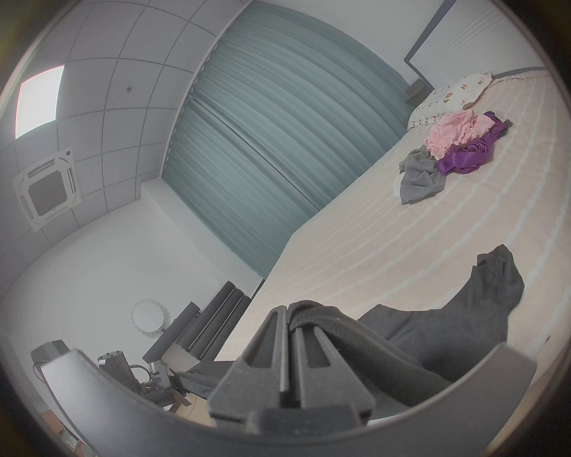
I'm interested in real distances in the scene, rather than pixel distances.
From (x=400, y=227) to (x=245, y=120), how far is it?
1.926m

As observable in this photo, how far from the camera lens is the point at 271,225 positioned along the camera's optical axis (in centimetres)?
212.7

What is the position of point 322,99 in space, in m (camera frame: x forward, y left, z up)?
(1.244, -0.381, 1.300)

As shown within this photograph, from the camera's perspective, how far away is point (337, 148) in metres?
1.435

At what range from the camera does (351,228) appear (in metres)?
0.631

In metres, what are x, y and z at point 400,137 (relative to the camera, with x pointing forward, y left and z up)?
(1.175, -1.153, 0.916)

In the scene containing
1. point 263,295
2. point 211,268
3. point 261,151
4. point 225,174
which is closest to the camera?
point 263,295

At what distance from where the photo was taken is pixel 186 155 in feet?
6.729

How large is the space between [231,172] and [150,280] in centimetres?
201.3

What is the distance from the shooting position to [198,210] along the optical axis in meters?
2.479

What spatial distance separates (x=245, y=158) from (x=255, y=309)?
169.4 cm

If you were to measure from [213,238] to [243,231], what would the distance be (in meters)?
0.651

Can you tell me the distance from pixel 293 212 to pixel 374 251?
61.21 inches

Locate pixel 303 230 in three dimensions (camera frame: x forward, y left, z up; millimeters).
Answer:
(1411, -173, -17)

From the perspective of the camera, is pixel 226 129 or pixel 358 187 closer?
pixel 358 187

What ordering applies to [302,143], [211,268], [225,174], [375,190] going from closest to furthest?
[375,190]
[302,143]
[225,174]
[211,268]

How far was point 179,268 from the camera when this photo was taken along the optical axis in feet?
7.155

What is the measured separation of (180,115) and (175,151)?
1.961 ft

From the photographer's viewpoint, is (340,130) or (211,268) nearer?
(340,130)

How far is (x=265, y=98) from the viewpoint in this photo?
1386 mm

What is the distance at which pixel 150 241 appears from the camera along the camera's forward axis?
2.079m

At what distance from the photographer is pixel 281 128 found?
150.6 centimetres

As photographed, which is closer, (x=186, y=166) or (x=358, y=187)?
(x=358, y=187)
